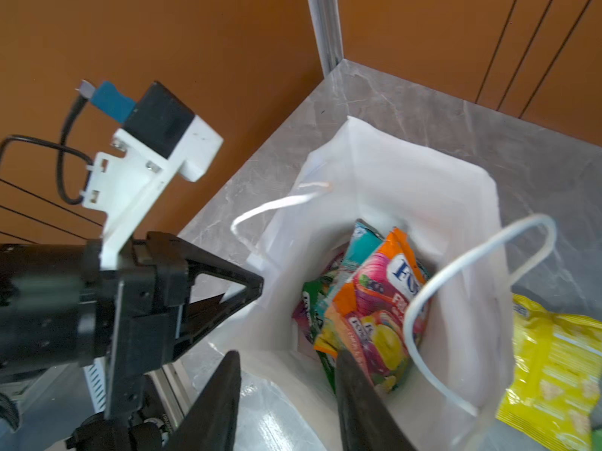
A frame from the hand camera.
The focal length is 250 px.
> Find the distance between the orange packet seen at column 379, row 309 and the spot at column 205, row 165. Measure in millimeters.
240 mm
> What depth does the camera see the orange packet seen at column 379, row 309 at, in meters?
0.294 m
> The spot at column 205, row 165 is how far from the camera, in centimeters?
14.9 cm
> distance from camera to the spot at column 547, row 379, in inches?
11.7 in
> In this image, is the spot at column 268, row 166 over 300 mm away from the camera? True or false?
true
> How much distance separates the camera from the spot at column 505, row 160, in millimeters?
437 mm
